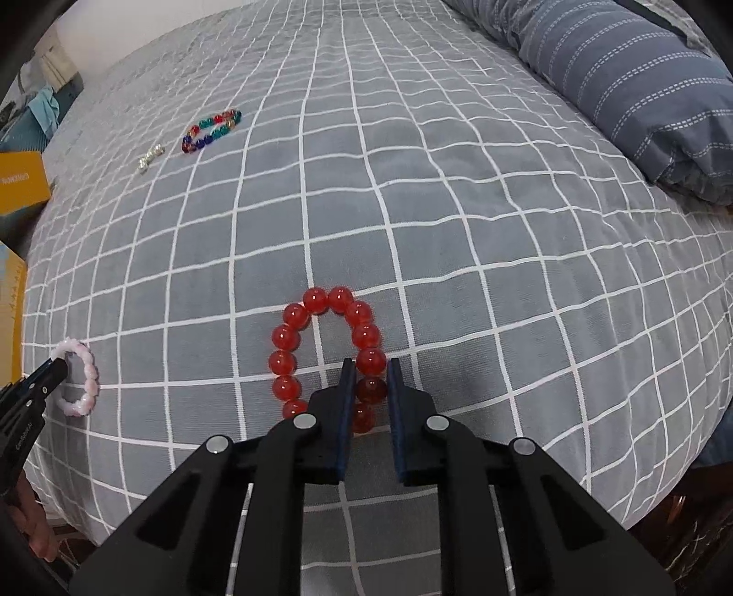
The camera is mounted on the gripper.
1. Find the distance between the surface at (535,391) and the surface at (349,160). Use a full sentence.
The distance from the surface at (535,391) to the surface at (349,160) is 0.197m.
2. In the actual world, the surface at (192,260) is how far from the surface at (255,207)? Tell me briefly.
Straight-line distance, the surface at (192,260) to the surface at (255,207): 0.056m.
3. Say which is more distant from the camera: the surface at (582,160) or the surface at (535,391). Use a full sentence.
As for the surface at (582,160) and the surface at (535,391), the farther away is the surface at (582,160).
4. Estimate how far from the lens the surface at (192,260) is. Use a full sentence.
The surface at (192,260) has a depth from the camera of 0.159m.
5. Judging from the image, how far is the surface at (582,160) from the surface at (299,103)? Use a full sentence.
The surface at (582,160) and the surface at (299,103) sit about 0.286m from each other.
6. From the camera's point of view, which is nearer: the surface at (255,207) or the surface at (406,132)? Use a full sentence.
Checking the surface at (255,207) against the surface at (406,132), the one with less depth is the surface at (255,207).
